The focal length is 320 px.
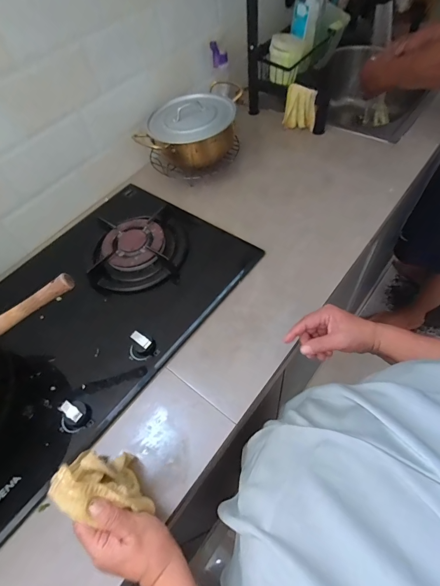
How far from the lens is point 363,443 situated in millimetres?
245

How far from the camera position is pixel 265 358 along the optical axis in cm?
53.3

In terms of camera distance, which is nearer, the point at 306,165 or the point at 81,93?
the point at 81,93

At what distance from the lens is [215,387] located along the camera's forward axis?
51.2cm

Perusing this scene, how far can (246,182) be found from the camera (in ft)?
2.557

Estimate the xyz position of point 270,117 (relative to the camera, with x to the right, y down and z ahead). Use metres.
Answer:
(0.144, -0.499, 0.904)

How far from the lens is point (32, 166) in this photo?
640 mm

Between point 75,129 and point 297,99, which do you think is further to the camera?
point 297,99

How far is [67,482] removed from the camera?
34.0cm

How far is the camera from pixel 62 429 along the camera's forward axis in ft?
1.601

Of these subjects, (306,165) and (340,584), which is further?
(306,165)

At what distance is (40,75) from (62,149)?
130 mm

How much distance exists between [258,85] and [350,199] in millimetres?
434

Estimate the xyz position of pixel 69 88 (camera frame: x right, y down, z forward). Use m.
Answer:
(-0.298, -0.405, 0.632)

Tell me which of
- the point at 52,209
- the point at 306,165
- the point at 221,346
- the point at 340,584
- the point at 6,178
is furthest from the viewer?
the point at 306,165

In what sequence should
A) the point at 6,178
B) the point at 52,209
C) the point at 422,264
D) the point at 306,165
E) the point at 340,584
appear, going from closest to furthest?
the point at 340,584 → the point at 6,178 → the point at 52,209 → the point at 306,165 → the point at 422,264

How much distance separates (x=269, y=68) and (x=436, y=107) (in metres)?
0.458

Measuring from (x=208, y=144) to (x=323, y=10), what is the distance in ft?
1.637

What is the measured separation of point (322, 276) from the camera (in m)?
0.609

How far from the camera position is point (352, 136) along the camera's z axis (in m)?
0.790

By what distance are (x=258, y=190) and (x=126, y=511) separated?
0.663 metres

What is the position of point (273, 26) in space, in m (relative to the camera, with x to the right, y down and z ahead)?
(0.169, -0.840, 1.005)

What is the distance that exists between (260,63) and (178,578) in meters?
1.021
